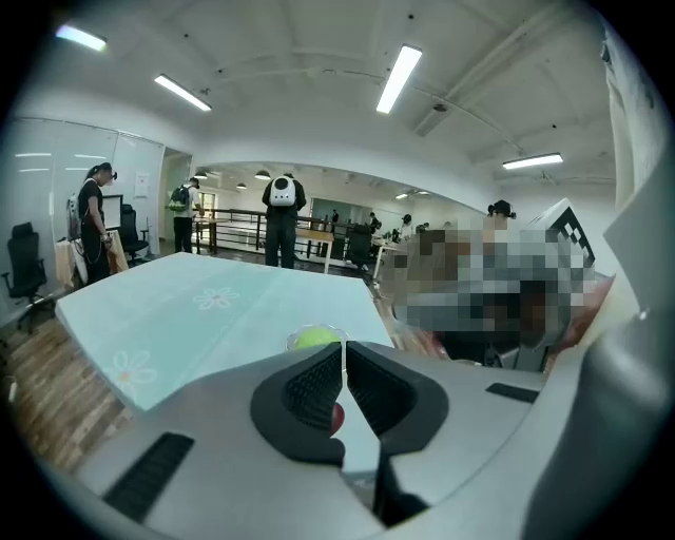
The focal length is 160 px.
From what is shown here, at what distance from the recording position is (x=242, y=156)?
279.2 centimetres

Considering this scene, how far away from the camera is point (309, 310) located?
522mm

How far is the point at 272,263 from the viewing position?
6.474 feet

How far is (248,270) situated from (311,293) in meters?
0.369

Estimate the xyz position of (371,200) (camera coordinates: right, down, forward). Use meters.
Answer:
(1.090, -2.242, 5.022)

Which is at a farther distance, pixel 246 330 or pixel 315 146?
pixel 315 146

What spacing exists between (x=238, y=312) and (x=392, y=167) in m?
3.839

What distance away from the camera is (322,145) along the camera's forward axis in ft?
9.357

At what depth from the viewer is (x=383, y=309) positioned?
2.089m

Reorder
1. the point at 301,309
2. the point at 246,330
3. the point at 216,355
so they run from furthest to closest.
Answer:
the point at 301,309 > the point at 246,330 > the point at 216,355

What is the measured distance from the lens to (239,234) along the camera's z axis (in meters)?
3.735

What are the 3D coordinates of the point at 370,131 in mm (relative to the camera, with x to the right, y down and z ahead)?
(682, -2954, 2777)

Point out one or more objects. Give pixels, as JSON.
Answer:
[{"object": "vegetable", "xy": [311, 339]}]

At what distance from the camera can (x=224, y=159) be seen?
2.761m

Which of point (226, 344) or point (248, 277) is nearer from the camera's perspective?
point (226, 344)

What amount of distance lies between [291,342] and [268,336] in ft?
0.217

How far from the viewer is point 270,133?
267.1cm

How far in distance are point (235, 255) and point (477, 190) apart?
6.352m
